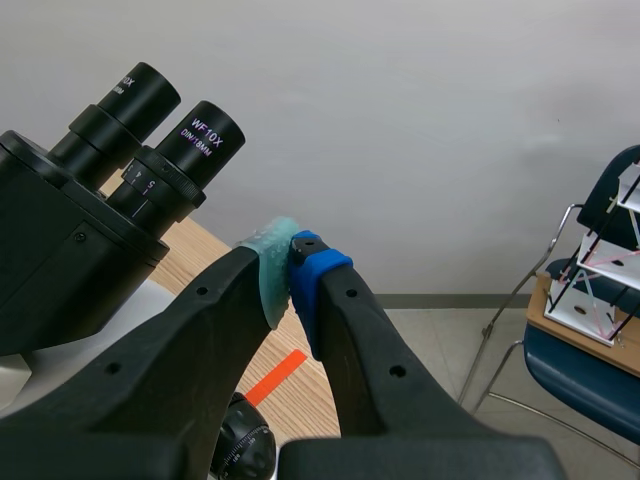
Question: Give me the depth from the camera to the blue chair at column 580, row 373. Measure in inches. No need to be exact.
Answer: 34

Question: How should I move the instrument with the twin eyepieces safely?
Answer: Lift it with both hands by its arm and base, and avoid touching the lenses.

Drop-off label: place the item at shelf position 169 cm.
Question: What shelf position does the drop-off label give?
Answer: 169 cm

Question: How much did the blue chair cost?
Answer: I can't tell the chair's price from a photo.

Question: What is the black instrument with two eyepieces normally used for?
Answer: Viewing tiny things magnified

